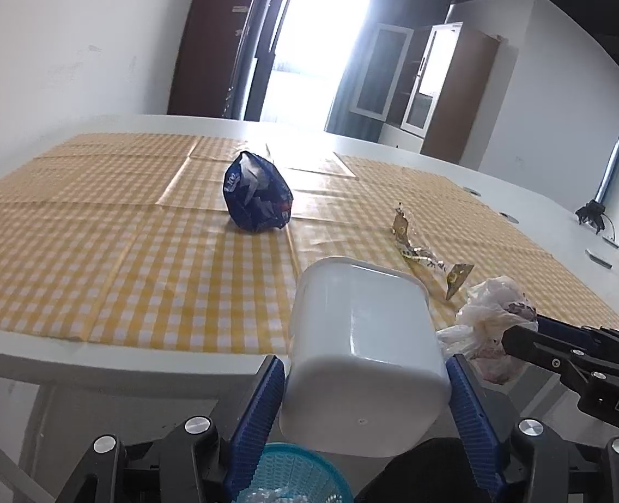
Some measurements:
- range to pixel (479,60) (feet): 7
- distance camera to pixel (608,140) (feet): 8
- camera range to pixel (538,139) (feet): 7
